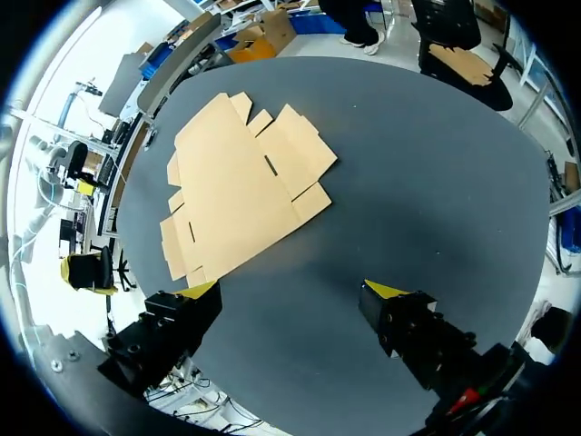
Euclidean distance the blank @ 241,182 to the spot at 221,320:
9.0 inches.
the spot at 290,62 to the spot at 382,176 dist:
13.1 inches.
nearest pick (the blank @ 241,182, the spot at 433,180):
The spot at 433,180.
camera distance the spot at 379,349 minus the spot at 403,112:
-1.4 inches.
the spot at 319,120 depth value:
10.4 inches.
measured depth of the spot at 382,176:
8.4 inches.
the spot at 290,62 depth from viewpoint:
12.6 inches.
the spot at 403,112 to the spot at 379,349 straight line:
12.7 inches.
